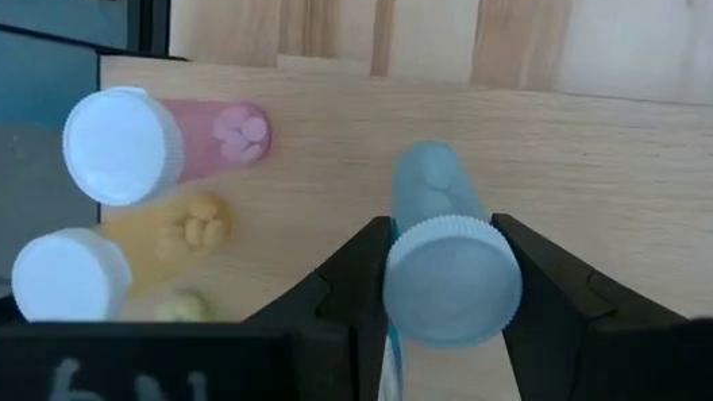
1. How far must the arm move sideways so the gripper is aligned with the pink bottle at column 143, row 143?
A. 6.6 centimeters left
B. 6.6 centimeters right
A. 6.6 centimeters left
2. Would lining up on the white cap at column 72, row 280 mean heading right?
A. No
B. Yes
A. No
